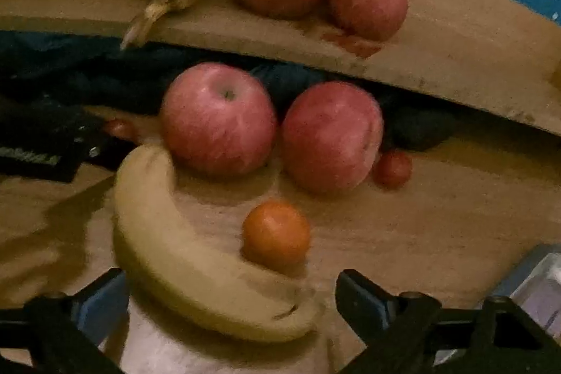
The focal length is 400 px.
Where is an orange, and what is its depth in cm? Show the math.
Pixel: (276, 234)
Edges: (243, 222), (309, 246)
Span in pixels = sqrt((309 - 243)^2 + (246 - 222)^2) = 70 px
True span: about 3.3 cm
Distance from the camera = focal length * true span / span in pixels = 400 * 3.3 / 70 = 18.9 cm
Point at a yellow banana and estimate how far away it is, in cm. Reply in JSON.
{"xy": [196, 263], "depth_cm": 14.9}
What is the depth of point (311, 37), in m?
0.25
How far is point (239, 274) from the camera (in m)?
0.15
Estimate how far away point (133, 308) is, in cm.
16.0
